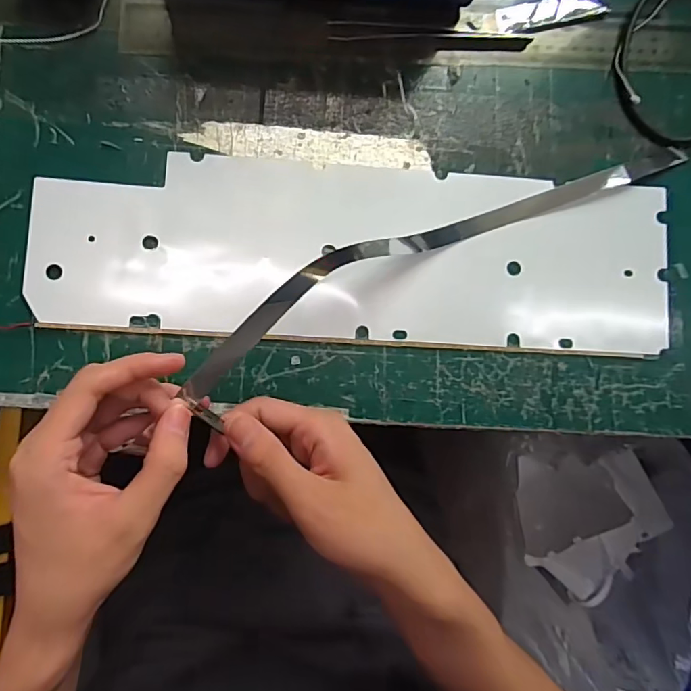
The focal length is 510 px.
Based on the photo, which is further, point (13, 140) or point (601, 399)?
point (601, 399)

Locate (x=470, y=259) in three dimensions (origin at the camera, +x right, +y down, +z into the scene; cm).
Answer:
(8.3, -6.1, 35.5)

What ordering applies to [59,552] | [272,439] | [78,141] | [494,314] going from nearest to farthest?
[59,552] < [272,439] < [78,141] < [494,314]

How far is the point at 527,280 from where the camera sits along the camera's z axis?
1.192 ft

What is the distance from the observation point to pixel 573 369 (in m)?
0.370

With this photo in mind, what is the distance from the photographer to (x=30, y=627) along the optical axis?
9.26 inches

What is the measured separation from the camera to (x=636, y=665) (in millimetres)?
710

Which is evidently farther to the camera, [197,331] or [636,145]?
[636,145]

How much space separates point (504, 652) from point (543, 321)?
0.203 metres

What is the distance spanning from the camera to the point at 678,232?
1.254 ft

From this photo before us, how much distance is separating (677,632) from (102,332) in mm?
774

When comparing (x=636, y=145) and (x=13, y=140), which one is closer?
(x=13, y=140)

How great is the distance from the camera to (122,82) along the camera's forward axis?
306 millimetres

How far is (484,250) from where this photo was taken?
1.169 ft

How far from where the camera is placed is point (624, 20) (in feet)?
1.227

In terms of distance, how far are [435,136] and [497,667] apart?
33.0 centimetres

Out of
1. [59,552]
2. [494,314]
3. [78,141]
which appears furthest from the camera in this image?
[494,314]

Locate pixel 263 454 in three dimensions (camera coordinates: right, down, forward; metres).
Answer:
(-0.045, 0.056, 0.268)

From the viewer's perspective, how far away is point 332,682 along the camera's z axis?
372 mm

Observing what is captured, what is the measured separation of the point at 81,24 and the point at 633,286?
0.418m

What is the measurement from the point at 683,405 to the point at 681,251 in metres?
0.107

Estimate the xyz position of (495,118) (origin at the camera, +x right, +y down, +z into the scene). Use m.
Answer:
(0.104, -0.162, 0.360)

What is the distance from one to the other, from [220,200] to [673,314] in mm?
323
